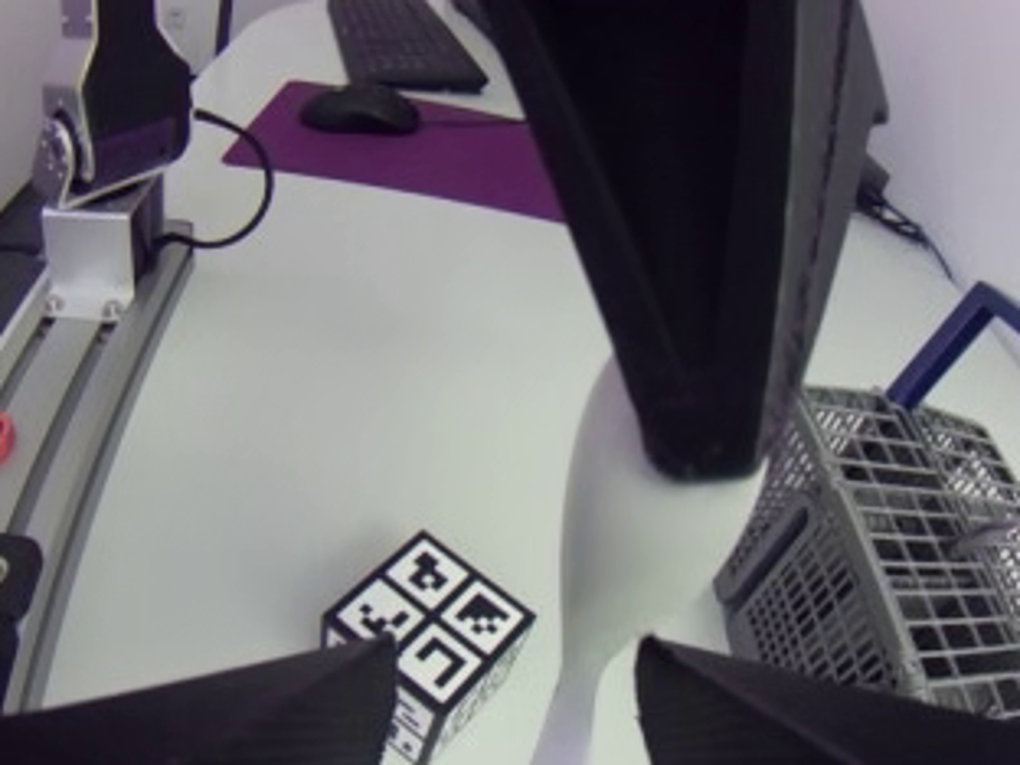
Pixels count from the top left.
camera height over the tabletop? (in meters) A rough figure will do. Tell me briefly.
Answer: It's 0.30 meters up.
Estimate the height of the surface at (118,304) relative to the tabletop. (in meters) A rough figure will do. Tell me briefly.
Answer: Its height is 0.04 meters.
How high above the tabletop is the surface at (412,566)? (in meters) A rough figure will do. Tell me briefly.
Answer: Its height is 0.06 meters.
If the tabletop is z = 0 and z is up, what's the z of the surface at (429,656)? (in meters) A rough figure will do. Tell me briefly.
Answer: It's 0.06 meters up.
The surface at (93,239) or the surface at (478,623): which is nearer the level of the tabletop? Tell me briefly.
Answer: It's the surface at (478,623).
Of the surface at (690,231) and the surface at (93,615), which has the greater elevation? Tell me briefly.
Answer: The surface at (690,231) is higher.
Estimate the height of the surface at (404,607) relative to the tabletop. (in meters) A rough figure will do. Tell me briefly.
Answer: It's 0.06 meters up.
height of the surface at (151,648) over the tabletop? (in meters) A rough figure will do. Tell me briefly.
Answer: Its height is 0.00 meters.
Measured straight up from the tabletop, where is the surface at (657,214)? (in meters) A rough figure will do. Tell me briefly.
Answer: Its height is 0.28 meters.
